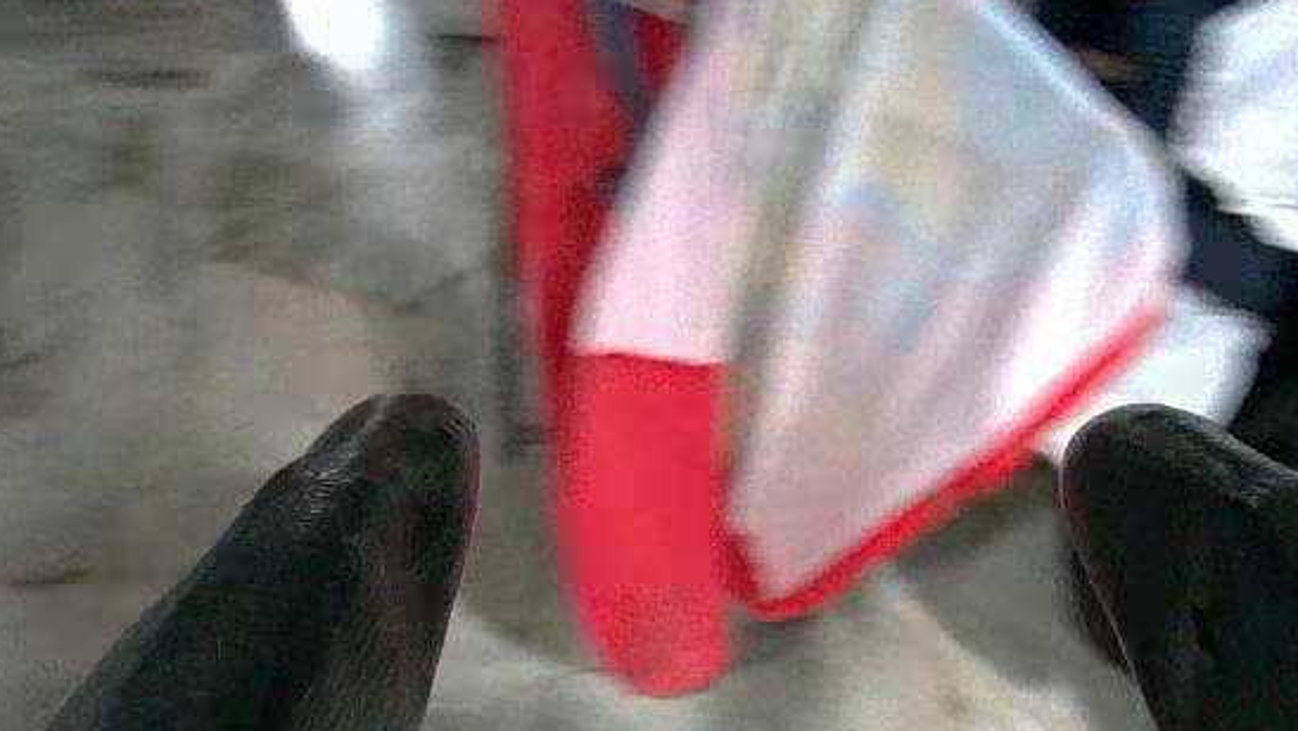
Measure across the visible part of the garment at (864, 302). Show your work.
Real span ≈ 23.0 cm
Edge pixels: (613, 220), (1103, 380)
Apparent span = √((1103 - 613)² + (380 - 220)²) = 515 px
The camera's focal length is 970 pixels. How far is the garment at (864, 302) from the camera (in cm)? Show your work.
Distance = focal length · real span / apparent span = 970 · 23.0 / 515 = 43.3 cm
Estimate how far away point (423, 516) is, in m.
0.083
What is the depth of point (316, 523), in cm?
6.9
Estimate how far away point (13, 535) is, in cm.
95.4
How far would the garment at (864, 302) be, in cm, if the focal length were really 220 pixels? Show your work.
Distance = focal length · real span / apparent span = 220 · 23.0 / 515 = 9.8 cm
